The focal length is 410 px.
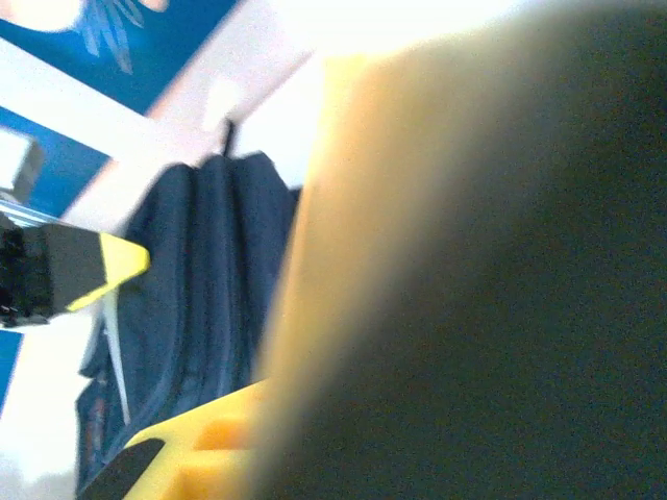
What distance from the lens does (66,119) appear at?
26.63 inches

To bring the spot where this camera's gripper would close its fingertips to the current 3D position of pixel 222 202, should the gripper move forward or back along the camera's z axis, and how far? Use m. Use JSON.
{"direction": "forward", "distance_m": 0.227}

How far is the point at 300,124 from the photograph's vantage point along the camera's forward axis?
1.925 ft

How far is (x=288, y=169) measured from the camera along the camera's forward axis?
0.571 metres

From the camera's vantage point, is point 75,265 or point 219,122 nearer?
point 75,265

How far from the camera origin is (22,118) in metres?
0.665

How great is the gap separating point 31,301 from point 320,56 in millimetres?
510

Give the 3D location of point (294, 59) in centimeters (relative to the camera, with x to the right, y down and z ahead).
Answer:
(-5.6, -29.4, 63.3)

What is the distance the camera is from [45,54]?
58.3 centimetres

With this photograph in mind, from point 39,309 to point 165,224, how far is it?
10.1 cm

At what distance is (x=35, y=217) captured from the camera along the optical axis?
0.854m

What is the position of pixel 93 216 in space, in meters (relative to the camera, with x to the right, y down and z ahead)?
(-0.521, -0.071, 0.892)

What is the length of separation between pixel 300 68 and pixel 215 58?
13.1cm

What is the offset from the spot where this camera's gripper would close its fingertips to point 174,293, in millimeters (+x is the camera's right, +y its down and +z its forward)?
(-112, -2, 194)

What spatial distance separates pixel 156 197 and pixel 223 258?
0.087m

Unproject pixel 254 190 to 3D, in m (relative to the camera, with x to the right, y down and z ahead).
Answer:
(-0.060, -0.047, 0.328)

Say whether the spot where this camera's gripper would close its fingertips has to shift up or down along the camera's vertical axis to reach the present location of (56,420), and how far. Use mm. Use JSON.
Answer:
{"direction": "down", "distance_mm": 286}

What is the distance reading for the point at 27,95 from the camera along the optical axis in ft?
2.074

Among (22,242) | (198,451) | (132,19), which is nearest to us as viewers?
(198,451)

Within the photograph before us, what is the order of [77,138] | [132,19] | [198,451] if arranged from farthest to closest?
1. [77,138]
2. [132,19]
3. [198,451]

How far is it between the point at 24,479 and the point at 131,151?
593 millimetres

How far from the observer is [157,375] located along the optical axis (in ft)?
0.904

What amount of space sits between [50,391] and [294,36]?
0.772 metres

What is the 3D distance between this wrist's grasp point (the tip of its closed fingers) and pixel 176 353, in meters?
0.213

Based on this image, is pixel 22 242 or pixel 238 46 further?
pixel 238 46

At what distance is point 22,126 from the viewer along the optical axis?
0.678 m

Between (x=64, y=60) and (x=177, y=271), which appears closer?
(x=177, y=271)
